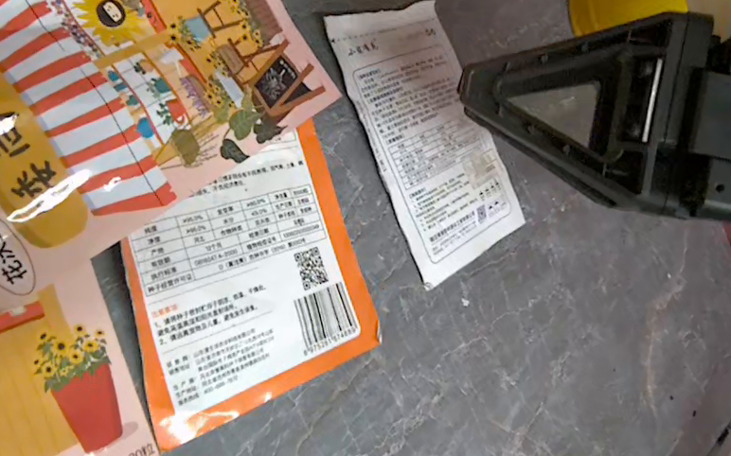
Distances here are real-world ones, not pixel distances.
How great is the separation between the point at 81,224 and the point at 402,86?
19.2 cm

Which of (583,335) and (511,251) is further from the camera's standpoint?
(583,335)

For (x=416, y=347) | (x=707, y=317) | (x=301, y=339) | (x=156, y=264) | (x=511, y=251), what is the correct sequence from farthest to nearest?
(x=707, y=317) → (x=511, y=251) → (x=416, y=347) → (x=301, y=339) → (x=156, y=264)

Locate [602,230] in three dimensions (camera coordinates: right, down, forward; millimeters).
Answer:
(178, 1, 470)

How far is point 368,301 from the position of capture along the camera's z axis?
0.313 m

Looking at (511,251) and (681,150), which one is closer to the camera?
(681,150)

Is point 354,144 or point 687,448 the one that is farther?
point 687,448

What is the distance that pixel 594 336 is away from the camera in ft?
1.419

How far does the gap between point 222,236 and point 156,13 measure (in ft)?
0.303

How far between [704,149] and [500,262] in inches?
7.40

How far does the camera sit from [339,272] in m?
0.309

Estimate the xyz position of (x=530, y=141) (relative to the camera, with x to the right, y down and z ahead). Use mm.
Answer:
(64, -31, 242)

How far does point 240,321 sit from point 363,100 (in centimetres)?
13.5

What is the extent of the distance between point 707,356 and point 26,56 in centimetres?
52.6

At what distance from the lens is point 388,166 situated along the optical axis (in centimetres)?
34.5

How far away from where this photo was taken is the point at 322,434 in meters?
0.287

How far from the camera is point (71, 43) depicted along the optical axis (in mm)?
245

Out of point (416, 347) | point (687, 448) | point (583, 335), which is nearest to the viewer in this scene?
point (416, 347)

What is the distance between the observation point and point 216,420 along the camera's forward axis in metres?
0.257

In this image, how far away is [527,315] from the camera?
392 mm

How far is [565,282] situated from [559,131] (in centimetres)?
20.7

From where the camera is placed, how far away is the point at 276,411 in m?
0.276

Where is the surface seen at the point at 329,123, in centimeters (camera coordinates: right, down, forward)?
(-1.8, -5.1, 33.1)
